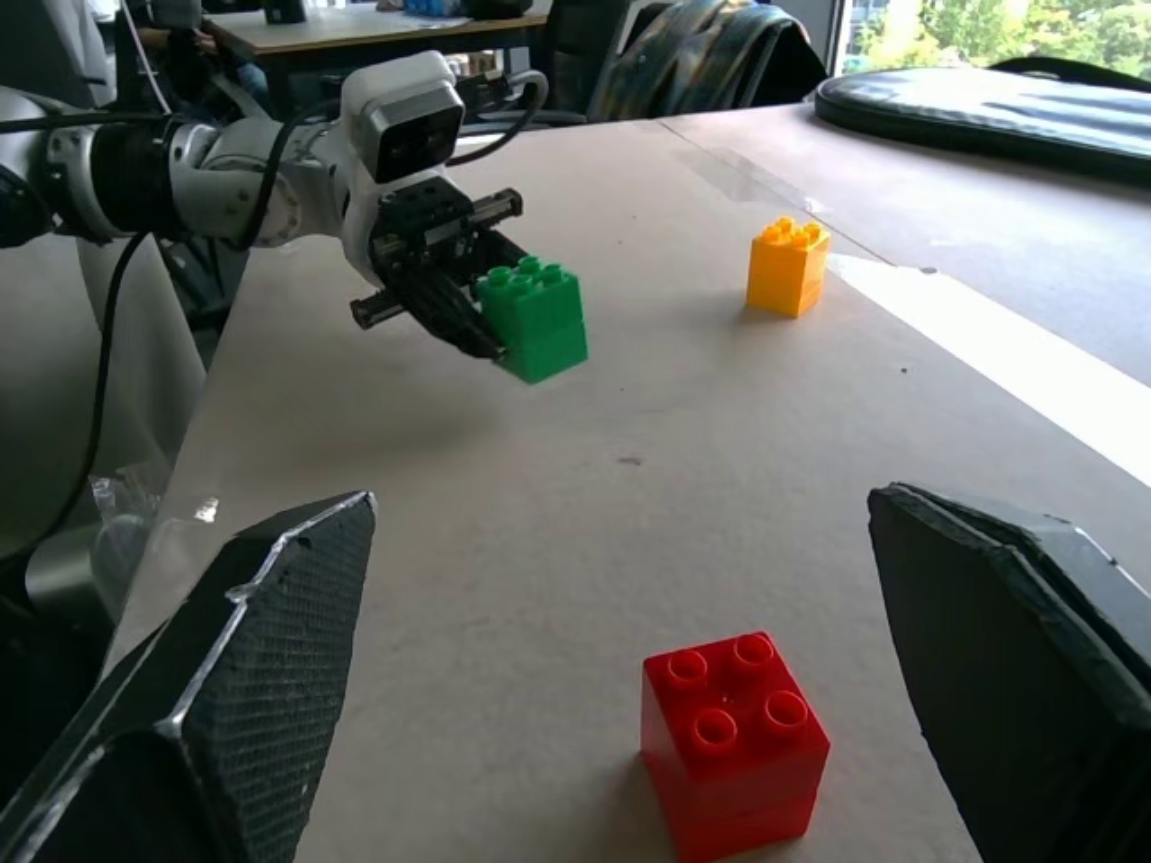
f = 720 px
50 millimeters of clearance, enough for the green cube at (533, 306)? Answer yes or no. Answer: Yes.
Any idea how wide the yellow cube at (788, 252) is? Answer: 38 millimeters.
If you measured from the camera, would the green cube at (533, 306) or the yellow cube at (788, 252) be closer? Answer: The green cube.
